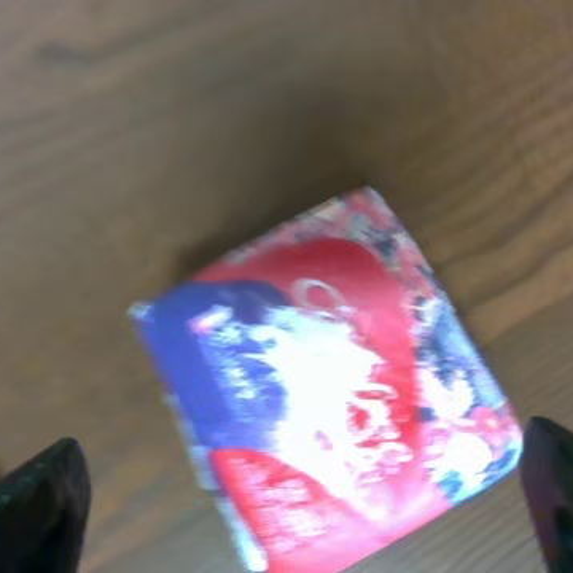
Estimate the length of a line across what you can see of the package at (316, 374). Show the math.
Actual size ≈ 12.4 cm
Edges: (247, 246), (403, 534)
Apparent size = √((403 − 247)² + (534 − 246)²) = 328 px
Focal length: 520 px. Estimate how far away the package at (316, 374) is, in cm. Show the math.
Depth = focal length × actual size / apparent size = 520 × 12.4 / 328 = 19.7 cm
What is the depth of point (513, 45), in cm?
27.7
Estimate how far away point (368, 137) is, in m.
0.276
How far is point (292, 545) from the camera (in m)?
0.186
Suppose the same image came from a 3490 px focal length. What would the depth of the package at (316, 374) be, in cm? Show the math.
Depth = focal length × actual size / apparent size = 3490 × 12.4 / 328 = 131.9 cm
